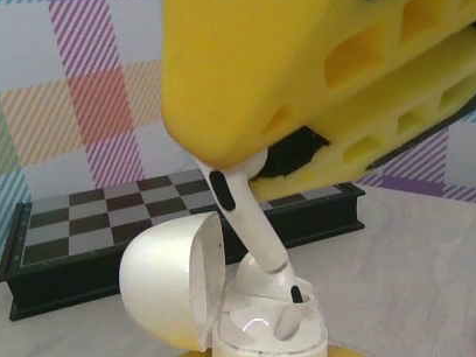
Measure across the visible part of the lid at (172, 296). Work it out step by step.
Real size ≈ 2.1 cm
Endpoints: (172, 221), (172, 344)
Size in the image = 344 - 221 = 123 px
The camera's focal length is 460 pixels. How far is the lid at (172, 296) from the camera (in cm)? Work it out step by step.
Depth = focal length · real size / size in the image = 460 · 2.1 / 123 = 7.9 cm
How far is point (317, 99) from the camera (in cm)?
7.1
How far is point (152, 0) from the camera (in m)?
0.657
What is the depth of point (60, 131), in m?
0.569
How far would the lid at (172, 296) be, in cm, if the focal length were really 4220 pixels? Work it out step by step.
Depth = focal length · real size / size in the image = 4220 · 2.1 / 123 = 72.0 cm
